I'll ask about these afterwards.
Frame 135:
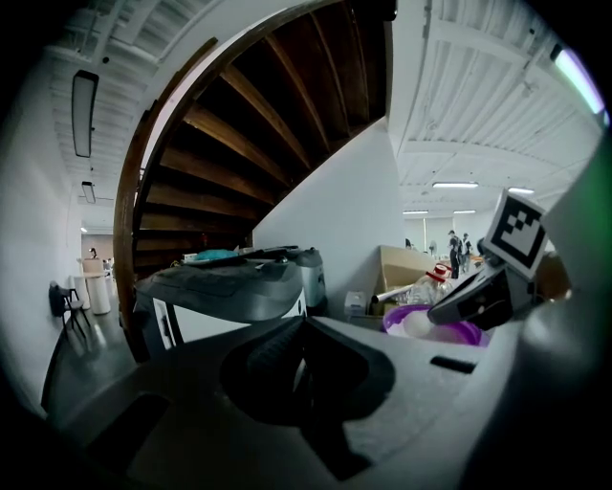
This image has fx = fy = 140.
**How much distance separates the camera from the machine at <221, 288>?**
0.316m, roughly.

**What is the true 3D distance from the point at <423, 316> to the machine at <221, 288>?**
It's about 0.410m.

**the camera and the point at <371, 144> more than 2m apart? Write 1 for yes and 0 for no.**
0

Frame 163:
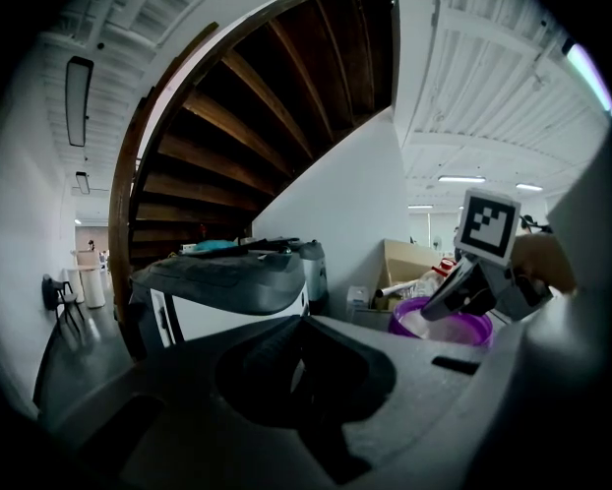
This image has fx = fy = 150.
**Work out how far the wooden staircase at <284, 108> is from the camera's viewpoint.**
Depth: 0.792m.

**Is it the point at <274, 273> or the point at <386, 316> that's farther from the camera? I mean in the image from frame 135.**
Probably the point at <274, 273>.

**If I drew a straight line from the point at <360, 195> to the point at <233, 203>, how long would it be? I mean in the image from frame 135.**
About 1.243m apart.

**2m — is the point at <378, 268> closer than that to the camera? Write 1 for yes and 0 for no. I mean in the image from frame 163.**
1

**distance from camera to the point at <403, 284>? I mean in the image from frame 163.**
0.738m.

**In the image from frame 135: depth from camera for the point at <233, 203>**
Roughly 1.300m.

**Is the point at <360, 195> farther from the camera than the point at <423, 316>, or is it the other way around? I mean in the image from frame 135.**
The point at <360, 195> is farther.

